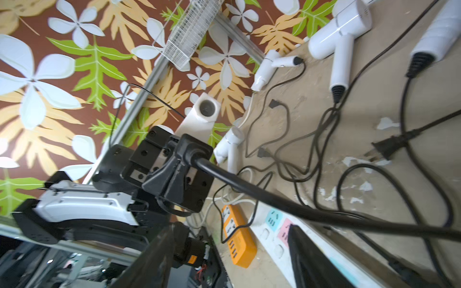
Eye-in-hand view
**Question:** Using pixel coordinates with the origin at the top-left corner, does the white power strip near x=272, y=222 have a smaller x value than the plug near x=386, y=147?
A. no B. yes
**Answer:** B

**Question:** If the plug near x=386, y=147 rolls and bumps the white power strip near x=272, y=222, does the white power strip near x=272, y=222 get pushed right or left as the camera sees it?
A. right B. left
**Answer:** B

